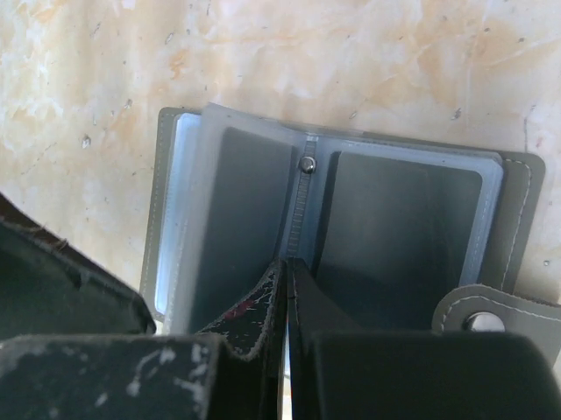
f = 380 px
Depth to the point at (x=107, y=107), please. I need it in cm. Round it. 22 cm
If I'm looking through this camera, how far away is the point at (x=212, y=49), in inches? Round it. 7 in
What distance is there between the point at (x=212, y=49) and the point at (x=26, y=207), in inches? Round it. 7 in
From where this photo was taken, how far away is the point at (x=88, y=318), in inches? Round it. 4 in
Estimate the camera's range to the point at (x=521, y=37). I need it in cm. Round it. 11 cm
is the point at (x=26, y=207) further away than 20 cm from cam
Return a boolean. True
